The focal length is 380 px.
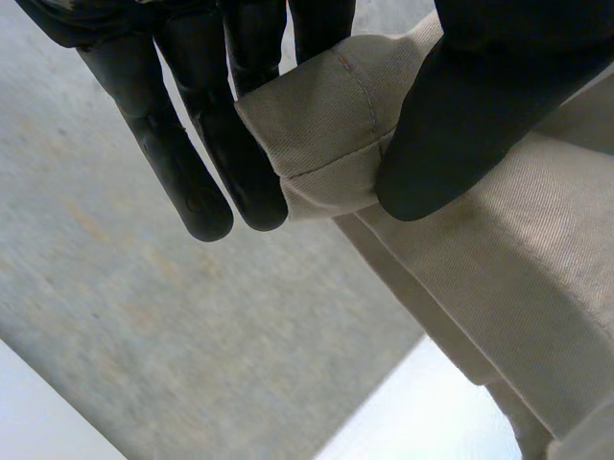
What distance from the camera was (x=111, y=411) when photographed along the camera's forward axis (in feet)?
2.098

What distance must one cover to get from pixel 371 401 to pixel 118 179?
0.622 m

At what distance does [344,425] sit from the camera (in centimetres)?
71.8

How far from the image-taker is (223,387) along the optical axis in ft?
2.233

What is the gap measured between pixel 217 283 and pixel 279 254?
12.6 centimetres

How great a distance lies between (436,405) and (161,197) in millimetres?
575

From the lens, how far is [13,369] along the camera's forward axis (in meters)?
0.595

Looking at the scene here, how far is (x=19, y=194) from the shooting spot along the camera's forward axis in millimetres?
627

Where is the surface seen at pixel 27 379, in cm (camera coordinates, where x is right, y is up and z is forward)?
(-45.1, -23.5, 59.9)

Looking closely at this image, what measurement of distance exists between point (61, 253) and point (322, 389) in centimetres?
52.7

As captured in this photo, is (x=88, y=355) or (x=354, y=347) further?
(x=354, y=347)

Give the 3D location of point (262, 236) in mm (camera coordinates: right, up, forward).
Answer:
(-86, -6, 710)

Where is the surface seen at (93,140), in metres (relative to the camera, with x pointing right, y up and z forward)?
(-0.376, 0.163, 0.655)

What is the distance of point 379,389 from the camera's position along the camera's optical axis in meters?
0.733

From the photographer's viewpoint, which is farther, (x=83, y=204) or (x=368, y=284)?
(x=368, y=284)

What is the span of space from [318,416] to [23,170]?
68.4 cm

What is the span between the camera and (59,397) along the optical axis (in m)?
0.621

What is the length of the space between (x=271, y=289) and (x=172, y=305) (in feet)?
0.591

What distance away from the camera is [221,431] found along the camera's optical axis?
67.6cm

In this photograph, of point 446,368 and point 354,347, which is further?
point 354,347

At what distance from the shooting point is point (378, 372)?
2.445ft
